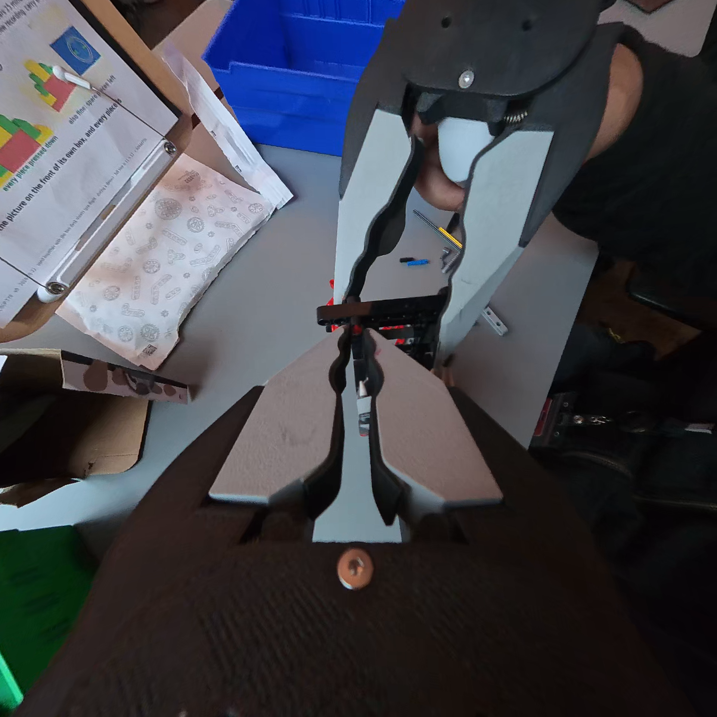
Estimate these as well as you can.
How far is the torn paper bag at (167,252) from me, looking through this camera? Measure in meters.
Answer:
Looks like 0.356m.
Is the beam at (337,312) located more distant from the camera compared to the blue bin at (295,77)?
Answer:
No.
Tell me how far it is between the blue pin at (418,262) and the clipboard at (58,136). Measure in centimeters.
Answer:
About 36.9cm, straight-line.
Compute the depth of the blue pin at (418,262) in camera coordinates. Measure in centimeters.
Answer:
Close to 36.0cm.
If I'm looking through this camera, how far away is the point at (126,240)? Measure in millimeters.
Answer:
It's roughly 354mm from the lens.
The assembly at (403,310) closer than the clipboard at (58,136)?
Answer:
Yes.
